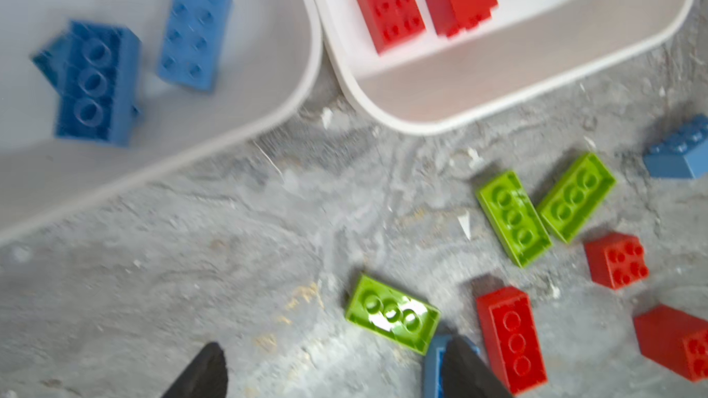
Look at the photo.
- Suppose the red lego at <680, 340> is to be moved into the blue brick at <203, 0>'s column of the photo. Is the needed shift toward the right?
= no
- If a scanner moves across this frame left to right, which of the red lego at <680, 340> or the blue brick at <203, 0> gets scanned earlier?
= the blue brick
